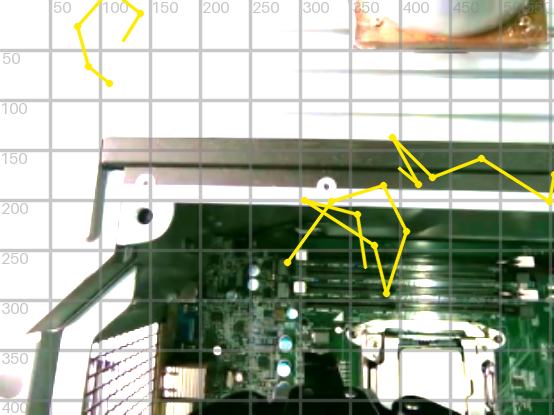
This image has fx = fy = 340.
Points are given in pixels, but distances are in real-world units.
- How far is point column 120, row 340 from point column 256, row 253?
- 10.6 centimetres.
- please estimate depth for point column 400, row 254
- 23.3 centimetres.
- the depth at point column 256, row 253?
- 23.8 centimetres.
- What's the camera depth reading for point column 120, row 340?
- 15.3 centimetres.
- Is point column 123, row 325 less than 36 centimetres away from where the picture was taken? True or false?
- True.
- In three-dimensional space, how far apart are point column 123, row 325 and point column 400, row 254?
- 17.5 centimetres.
